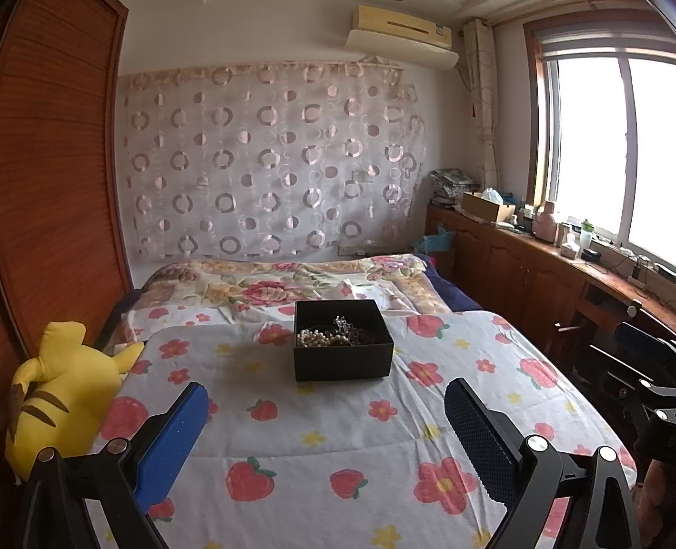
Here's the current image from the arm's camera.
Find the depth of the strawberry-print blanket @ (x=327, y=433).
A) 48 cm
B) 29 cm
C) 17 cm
B
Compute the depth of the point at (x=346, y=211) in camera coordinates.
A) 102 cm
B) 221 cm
B
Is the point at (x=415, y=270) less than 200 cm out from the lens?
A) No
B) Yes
B
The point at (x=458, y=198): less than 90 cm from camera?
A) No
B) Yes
A
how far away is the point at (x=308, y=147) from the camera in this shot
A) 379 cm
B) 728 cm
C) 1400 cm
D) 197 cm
D
